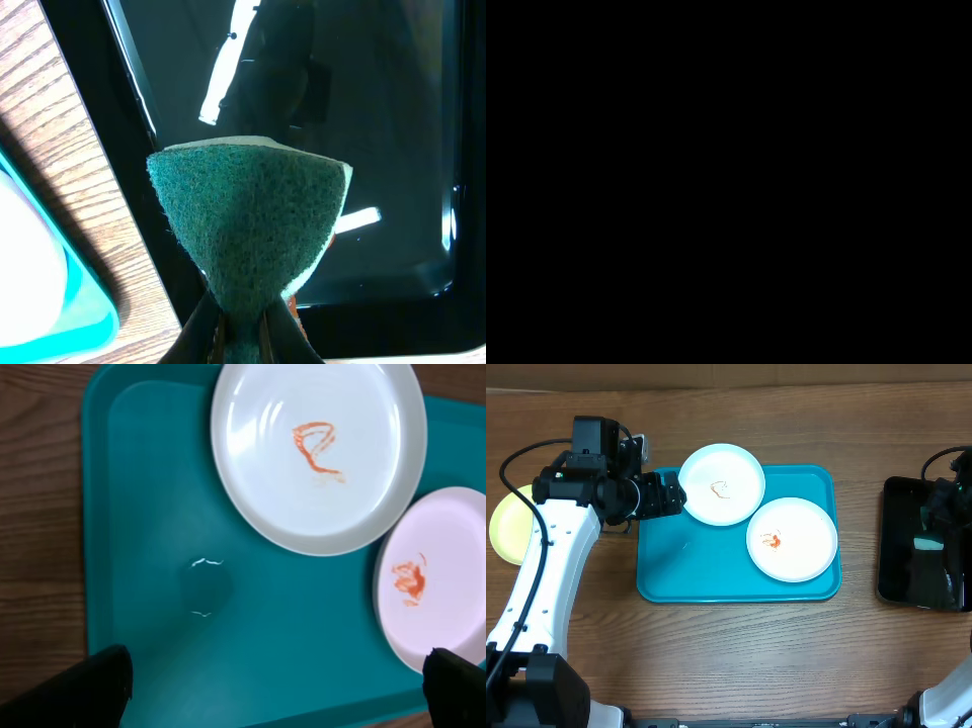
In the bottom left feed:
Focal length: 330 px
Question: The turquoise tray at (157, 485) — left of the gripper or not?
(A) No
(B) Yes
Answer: (B)

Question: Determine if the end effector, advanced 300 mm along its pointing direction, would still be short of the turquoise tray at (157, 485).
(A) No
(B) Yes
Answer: (A)

